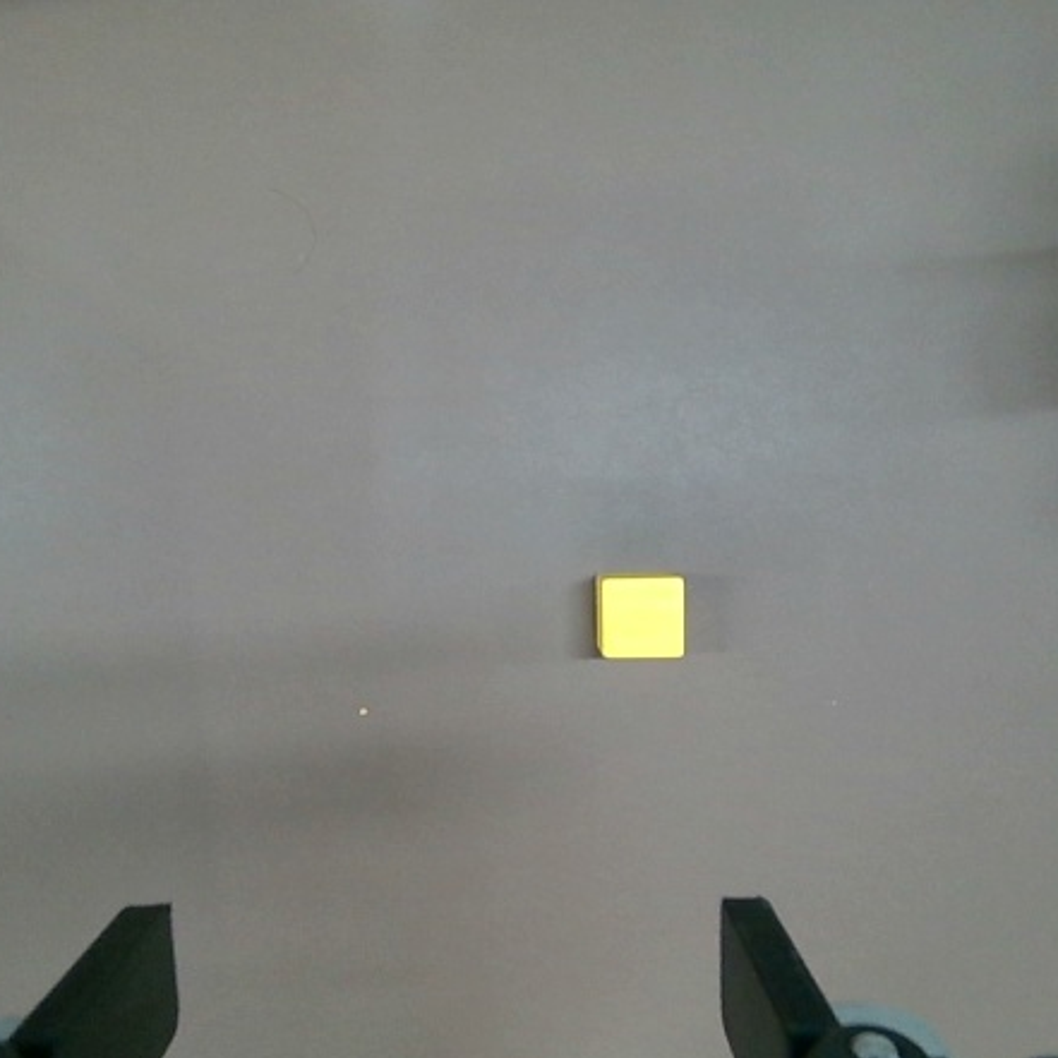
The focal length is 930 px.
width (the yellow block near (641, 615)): 5.5 cm
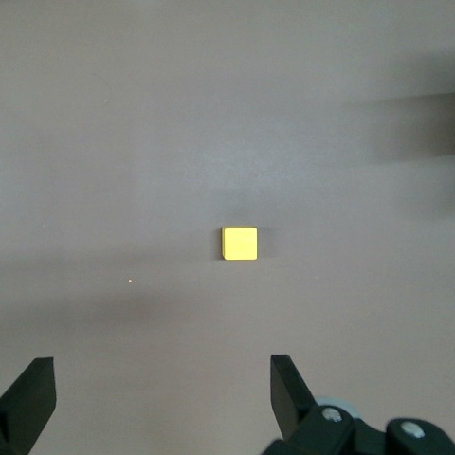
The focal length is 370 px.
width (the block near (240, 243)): 5.5 cm
